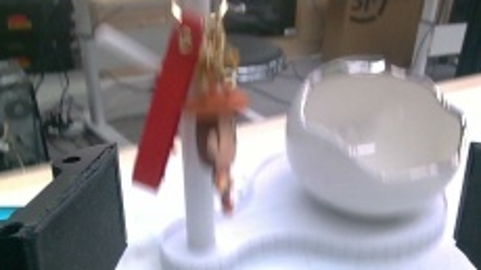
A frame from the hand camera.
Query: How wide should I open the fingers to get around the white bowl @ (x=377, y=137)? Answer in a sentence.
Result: That'd be about 125 millimeters.
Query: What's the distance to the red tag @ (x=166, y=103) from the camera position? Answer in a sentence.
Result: The camera is 248 millimeters from the red tag @ (x=166, y=103).
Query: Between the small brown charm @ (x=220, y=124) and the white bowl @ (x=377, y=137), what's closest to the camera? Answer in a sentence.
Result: The small brown charm is closest.
